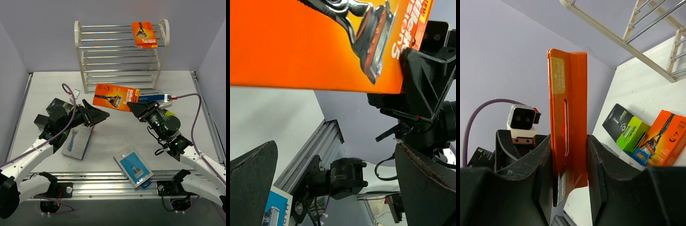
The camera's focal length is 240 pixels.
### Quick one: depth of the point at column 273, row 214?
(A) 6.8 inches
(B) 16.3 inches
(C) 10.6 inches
(B)

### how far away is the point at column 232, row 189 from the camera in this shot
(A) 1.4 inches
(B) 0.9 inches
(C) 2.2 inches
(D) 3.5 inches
(D)

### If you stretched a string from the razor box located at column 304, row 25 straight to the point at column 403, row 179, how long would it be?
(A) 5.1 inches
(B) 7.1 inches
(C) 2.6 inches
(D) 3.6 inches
(D)

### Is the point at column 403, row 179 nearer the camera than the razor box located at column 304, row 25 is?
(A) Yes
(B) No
(B)

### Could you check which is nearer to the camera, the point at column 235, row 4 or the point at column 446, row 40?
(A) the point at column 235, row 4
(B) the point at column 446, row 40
(A)

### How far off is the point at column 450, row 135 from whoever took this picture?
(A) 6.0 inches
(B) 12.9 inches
(B)

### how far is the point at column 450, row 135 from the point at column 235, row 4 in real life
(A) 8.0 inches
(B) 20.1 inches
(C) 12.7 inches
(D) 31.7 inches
(C)

